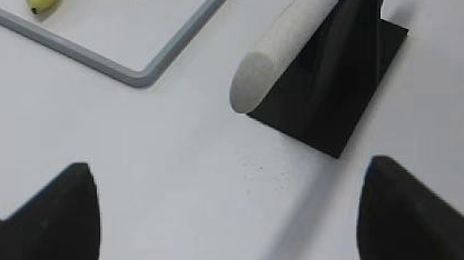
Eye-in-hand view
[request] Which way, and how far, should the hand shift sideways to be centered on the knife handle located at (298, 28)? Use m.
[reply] 0.036 m to the right.
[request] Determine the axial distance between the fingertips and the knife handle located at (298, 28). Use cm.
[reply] 16.3 cm.
